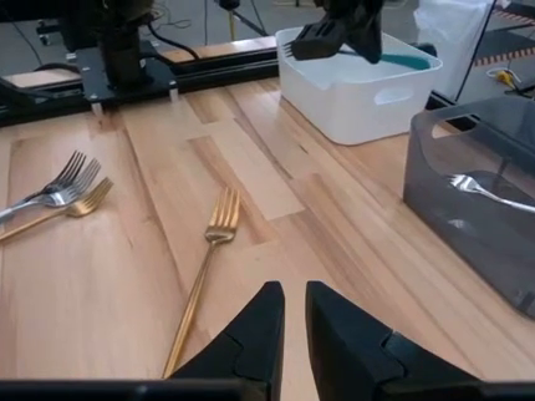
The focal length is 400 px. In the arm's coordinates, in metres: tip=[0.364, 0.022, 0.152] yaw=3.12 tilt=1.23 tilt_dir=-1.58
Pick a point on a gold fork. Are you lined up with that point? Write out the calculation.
Gold fork: at (208, 254)
Where the gripper would land if lowered vertically: below the picture
Offset right in the picture: about -0.062 m
Offset up in the picture: about 0.178 m
Picture right, in the arm's axes = (cos(yaw), sin(yaw)) = (cos(3.12), sin(3.12)) = (-1.000, 0.022)
Picture up, in the arm's axes = (-sin(yaw), cos(yaw)) = (-0.022, -1.000)
Move = offset right * picture right + offset up * picture up = -0.062 * (-1.000, 0.022) + 0.178 * (-0.022, -1.000) = (0.058, -0.179) m
New position = tip + move = (0.364, 0.022) + (0.058, -0.179) = (0.422, -0.157) m
Distance to move = sqrt(0.058^2 + (-0.179)^2) = 0.188 m
Lined up (within 0.02 m)? 0.188 >= 0.02, so no
